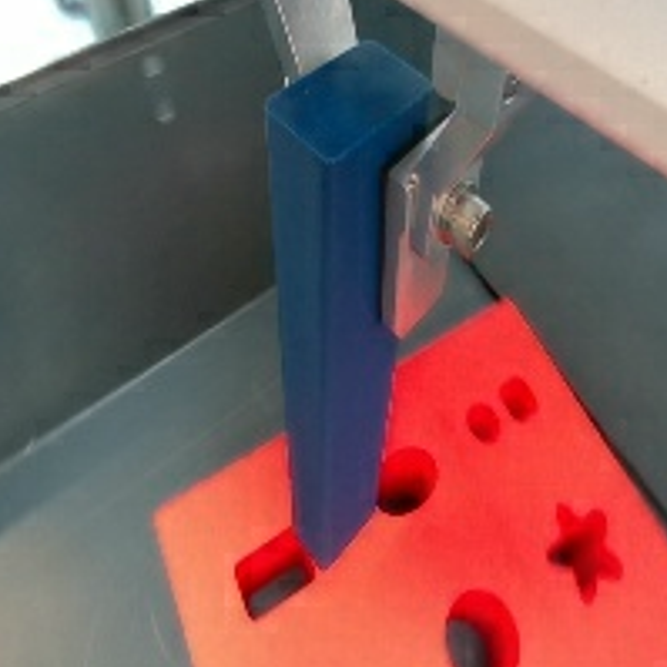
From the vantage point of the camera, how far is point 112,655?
279mm

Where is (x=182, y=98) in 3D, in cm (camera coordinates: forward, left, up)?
(30.3, 8.5, 10.0)

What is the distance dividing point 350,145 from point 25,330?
0.265m

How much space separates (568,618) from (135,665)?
225 millimetres

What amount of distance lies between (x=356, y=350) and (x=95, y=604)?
0.225m

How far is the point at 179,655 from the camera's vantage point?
28.0cm

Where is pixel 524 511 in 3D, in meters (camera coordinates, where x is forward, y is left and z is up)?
(0.267, -0.100, -0.070)

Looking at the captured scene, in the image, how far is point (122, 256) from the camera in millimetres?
318

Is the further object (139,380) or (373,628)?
(139,380)

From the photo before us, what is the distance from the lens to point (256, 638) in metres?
0.238

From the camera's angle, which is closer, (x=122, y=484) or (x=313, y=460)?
(x=313, y=460)

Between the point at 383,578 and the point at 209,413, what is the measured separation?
0.490 feet

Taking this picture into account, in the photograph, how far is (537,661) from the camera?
234 millimetres

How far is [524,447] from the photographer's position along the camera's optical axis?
0.926 ft

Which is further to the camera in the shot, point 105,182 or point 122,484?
point 122,484

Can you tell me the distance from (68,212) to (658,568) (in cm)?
34.2

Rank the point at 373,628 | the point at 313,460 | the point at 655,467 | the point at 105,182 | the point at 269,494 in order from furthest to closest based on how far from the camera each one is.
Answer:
1. the point at 655,467
2. the point at 105,182
3. the point at 269,494
4. the point at 373,628
5. the point at 313,460

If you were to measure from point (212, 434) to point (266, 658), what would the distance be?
0.130 meters

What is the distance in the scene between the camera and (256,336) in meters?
0.371

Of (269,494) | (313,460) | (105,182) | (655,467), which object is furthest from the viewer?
(655,467)

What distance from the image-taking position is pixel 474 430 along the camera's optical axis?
0.981 ft

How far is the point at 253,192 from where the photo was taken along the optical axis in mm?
351

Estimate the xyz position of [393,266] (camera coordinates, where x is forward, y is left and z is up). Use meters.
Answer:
(0.130, -0.015, 0.012)
